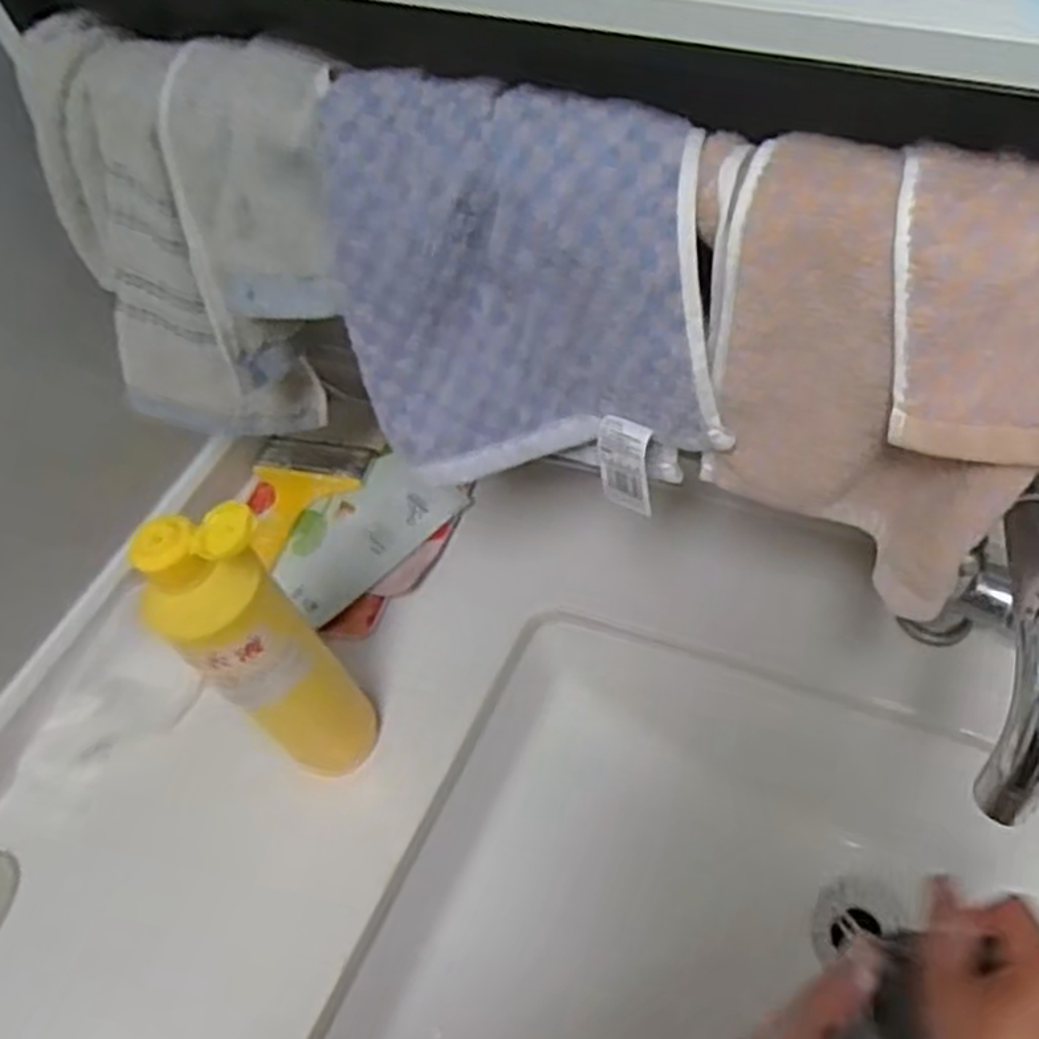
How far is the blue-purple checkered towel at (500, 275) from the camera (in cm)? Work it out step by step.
Endpoints: (334, 270), (697, 270)
True size: about 15.9 cm
Size in pixels = 697 - 334 = 363 px
Focal length: about 930 px
Depth = focal length * true size / size in pixels = 930 * 15.9 / 363 = 40.7 cm
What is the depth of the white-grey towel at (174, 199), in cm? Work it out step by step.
Endpoints: (200, 40), (203, 431)
True size: about 20.2 cm
Size in pixels = sqrt((203 - 200)^2 + (431 - 40)^2) = 391 px
Depth = focal length * true size / size in pixels = 930 * 20.2 / 391 = 48.0 cm
